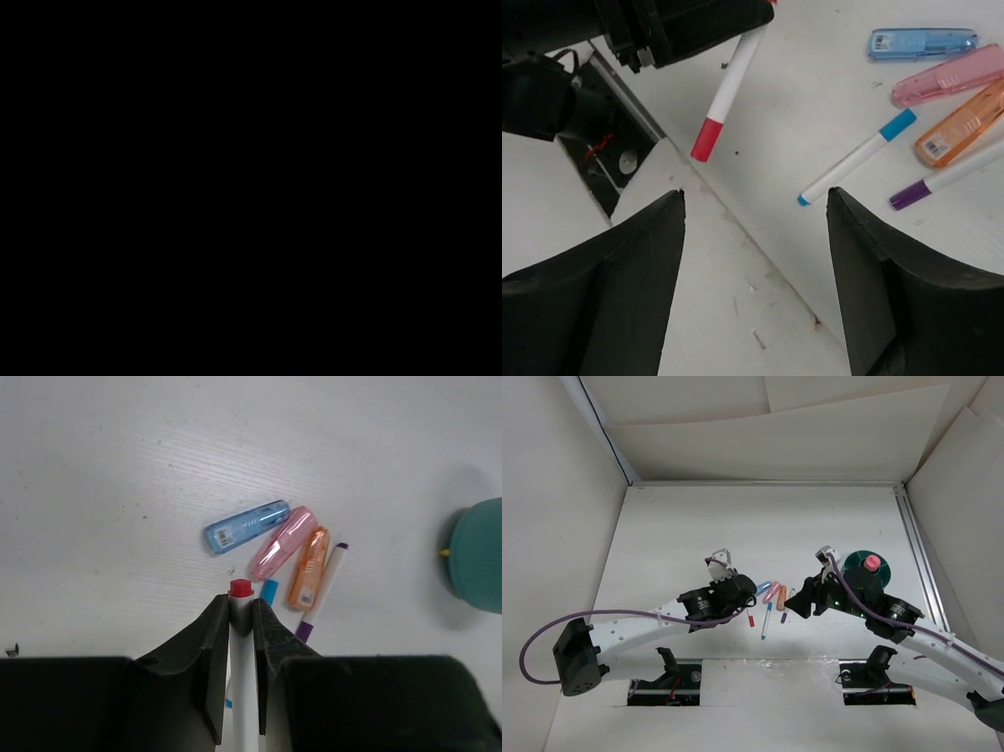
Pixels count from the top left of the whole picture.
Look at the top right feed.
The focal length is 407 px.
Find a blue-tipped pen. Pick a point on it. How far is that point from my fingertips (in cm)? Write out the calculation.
Where the fingertips would meet: pixel (756, 197), depth ≈ 14.9 cm
Blue-tipped pen: pixel (855, 159), depth ≈ 34.1 cm
Forward = object depth - fingertip depth = 34.1 - 14.9 = 19.2 cm
Right of the fingertips ≈ 7.7 cm
Down from the fingertips ≈ -0.7 cm
Total distance = √(forward² + right² + down²) = √(19.2² + 7.7² + (-0.7)²) = 20.7 cm
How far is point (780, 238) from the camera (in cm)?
36.8
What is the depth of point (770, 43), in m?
0.416
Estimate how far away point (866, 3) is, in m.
0.370
